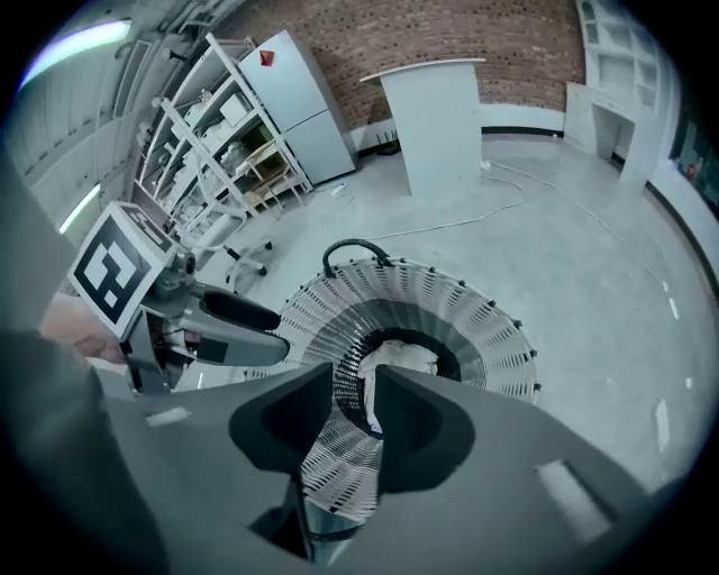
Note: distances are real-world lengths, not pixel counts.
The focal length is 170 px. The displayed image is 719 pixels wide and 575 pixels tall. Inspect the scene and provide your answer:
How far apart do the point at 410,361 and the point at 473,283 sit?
1.262 feet

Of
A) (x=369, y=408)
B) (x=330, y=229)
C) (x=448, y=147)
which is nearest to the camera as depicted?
(x=369, y=408)

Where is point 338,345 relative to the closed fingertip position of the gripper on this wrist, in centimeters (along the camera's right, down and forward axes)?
(-4.5, 13.0, 36.3)

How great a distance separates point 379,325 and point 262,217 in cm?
212.2

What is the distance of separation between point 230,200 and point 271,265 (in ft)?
5.290

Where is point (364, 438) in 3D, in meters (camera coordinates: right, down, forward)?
(0.019, 0.388, 0.331)

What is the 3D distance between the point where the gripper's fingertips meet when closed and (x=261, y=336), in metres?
0.080

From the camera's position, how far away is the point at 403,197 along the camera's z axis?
1040 mm

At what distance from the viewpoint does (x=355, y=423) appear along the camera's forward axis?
378mm

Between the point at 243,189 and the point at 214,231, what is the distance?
4.947 feet

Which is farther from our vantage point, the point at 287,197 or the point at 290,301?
the point at 287,197

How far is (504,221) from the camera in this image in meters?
0.653

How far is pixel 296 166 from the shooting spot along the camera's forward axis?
4.819 feet

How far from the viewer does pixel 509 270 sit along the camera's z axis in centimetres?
53.8

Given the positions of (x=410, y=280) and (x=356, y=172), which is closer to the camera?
(x=410, y=280)

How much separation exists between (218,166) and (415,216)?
2.280 m

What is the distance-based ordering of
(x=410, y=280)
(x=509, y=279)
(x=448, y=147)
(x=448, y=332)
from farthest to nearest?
(x=448, y=147) → (x=509, y=279) → (x=448, y=332) → (x=410, y=280)

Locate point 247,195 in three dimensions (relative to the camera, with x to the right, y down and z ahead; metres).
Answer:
(-1.364, -1.079, 1.769)

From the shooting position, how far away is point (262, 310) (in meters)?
0.188

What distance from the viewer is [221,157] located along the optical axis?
1354 millimetres

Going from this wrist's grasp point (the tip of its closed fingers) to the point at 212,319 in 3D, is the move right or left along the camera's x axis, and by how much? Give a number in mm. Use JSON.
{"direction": "left", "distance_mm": 105}

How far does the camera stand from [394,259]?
0.869 feet

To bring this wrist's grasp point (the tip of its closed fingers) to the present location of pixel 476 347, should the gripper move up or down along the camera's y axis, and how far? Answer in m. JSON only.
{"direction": "down", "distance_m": 0.064}

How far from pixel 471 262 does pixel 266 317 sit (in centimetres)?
74.3

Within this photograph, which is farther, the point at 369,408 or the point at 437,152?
the point at 437,152

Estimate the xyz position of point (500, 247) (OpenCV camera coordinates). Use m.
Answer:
(0.626, -0.150, 0.600)

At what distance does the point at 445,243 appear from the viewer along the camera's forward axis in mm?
725
